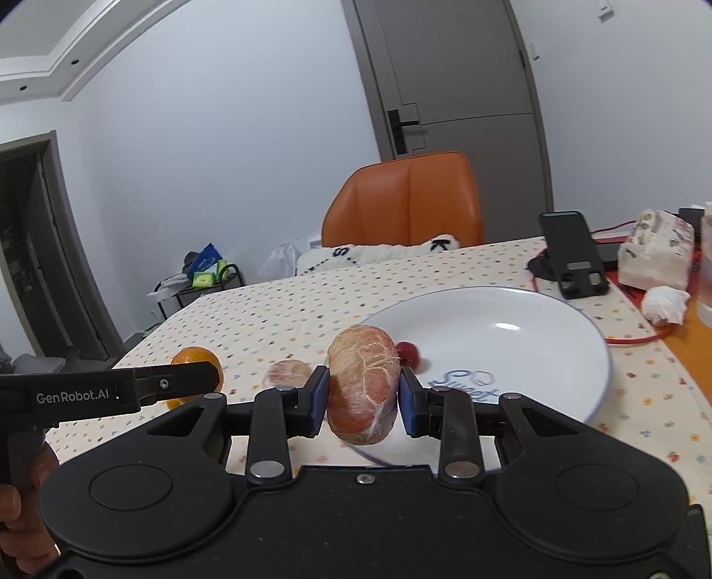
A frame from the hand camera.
1. What's the z-distance of the surface at (537, 284) from the camera?
A. 24in
B. 40in
C. 14in
D. 9in
C. 14in
2. Which has the lower depth value, the surface at (337, 95) or the surface at (232, 392)?
A. the surface at (337, 95)
B. the surface at (232, 392)
B. the surface at (232, 392)
3. Depth reading at the surface at (163, 424)?
A. 3in
B. 4in
A. 3in
4. Report the depth value at the surface at (416, 67).
A. 14in
B. 28in
C. 7in
D. 55in
D. 55in
5. What's the spatial distance between the surface at (323, 46) and the surface at (337, 95)?
A. 12in
B. 6in
C. 25in
D. 3in
A. 12in
6. From the camera, how far is the surface at (323, 46)?
A. 27in
B. 55in
B. 55in
